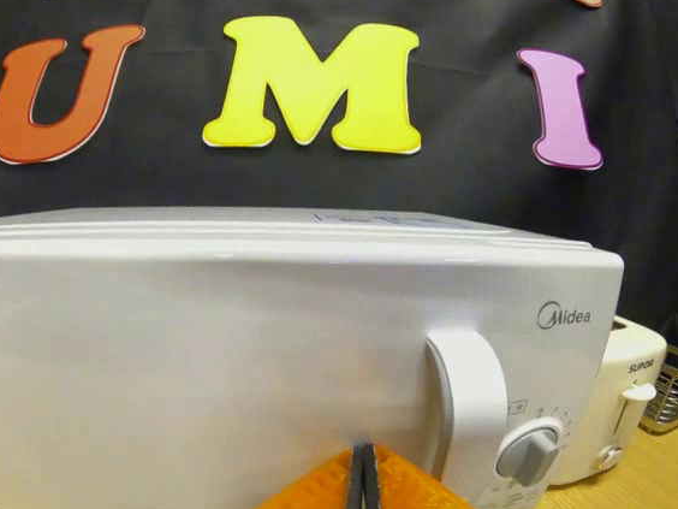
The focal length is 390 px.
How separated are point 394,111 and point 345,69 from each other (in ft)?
0.370

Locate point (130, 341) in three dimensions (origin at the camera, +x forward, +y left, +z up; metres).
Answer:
(0.103, 0.065, -0.029)

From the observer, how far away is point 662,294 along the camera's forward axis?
0.625m

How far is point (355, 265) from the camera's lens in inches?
4.38

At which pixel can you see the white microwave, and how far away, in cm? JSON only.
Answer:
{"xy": [186, 370], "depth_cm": 10.7}

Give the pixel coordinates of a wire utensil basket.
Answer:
(672, 397)

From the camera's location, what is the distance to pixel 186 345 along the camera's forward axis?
106 millimetres

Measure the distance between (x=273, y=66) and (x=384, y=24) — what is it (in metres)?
0.209

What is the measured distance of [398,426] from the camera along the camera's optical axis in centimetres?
12.1

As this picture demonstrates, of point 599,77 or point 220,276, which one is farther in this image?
point 599,77

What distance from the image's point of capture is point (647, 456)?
0.223m

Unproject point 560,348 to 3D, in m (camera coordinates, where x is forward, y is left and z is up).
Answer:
(0.128, -0.086, -0.041)

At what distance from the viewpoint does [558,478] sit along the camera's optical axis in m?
0.209

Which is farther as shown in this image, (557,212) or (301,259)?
(557,212)

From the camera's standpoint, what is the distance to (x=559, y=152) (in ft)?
1.886

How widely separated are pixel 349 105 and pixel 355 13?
210mm

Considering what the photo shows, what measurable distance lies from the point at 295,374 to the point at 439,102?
22.88 inches

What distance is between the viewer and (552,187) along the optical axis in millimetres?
582

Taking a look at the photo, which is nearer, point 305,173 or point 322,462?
point 322,462

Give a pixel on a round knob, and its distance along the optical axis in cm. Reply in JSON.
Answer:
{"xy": [529, 456], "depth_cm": 12.5}
